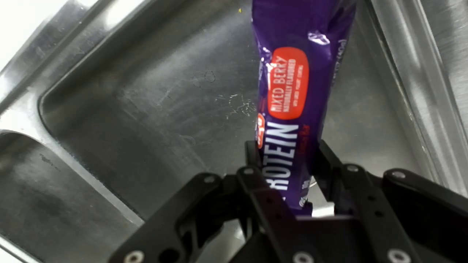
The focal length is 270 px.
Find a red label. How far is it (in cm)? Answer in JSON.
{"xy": [288, 73], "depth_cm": 12.2}
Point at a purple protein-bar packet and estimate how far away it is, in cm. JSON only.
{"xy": [301, 26], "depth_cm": 11.3}
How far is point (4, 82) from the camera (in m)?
0.282
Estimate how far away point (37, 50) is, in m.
0.245
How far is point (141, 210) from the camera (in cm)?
38.8
